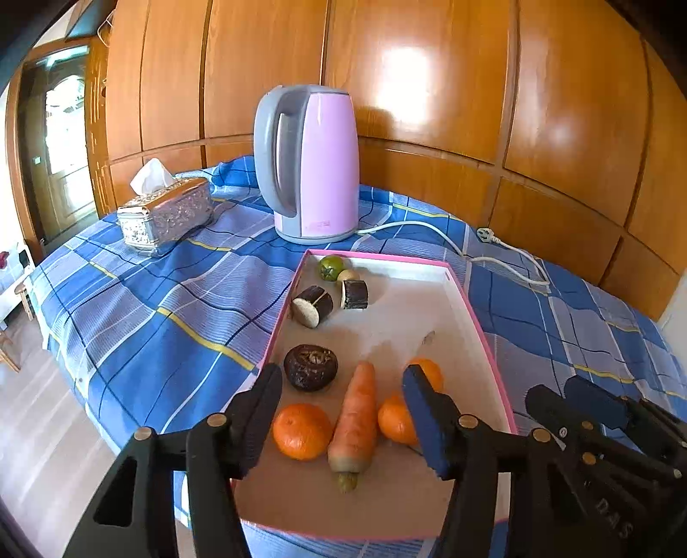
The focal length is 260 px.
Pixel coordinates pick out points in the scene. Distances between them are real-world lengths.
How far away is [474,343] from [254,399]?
21.5 cm

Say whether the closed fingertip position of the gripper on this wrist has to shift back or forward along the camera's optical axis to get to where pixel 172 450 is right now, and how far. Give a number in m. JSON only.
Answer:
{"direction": "back", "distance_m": 0.066}

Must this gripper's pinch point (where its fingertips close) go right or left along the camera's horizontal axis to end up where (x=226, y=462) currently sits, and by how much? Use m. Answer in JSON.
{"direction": "left", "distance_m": 0.035}

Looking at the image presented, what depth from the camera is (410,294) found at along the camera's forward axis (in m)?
0.311

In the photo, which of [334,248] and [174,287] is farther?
[334,248]

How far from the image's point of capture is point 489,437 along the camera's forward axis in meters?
0.064

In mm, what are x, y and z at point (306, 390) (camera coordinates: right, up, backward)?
(-26, -70, -192)

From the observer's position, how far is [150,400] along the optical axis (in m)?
0.172

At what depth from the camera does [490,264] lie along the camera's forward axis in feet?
1.214

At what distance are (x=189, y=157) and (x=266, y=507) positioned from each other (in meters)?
0.876

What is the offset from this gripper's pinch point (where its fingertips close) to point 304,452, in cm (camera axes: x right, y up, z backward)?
(-2.2, -5.9, -1.0)

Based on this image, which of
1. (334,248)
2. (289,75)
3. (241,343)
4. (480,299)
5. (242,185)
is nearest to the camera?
(241,343)

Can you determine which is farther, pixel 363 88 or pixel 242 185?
pixel 242 185

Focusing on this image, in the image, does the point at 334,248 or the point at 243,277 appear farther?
the point at 334,248

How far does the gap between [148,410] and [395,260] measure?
0.318 metres

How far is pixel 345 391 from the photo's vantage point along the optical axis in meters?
0.204

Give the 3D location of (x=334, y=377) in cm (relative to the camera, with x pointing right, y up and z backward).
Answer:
(-0.5, -6.3, -20.6)

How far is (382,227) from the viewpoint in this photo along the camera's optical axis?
0.452 metres

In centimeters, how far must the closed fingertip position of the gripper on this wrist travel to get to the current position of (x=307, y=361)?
7.3

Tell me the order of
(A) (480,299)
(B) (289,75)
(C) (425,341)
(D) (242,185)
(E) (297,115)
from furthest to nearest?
(D) (242,185) → (B) (289,75) → (A) (480,299) → (E) (297,115) → (C) (425,341)

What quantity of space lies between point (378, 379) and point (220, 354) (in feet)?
0.464

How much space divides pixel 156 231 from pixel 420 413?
45.2 centimetres

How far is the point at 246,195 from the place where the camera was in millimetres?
567

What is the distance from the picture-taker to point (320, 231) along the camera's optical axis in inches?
15.30

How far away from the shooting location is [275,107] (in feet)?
0.790

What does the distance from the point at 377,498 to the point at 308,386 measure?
98 mm

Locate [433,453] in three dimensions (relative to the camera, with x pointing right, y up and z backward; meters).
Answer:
(0.029, -0.049, -0.070)
